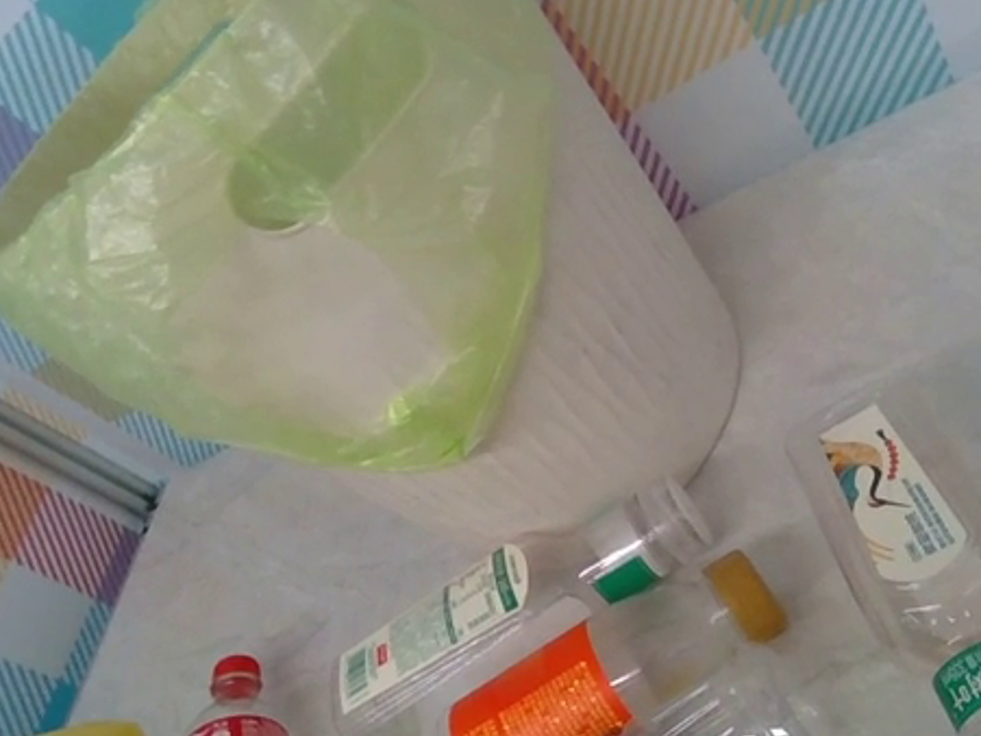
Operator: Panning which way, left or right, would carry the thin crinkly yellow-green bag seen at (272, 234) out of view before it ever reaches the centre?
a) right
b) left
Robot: a) right
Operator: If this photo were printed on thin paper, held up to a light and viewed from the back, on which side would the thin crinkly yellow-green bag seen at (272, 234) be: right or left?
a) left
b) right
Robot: b) right
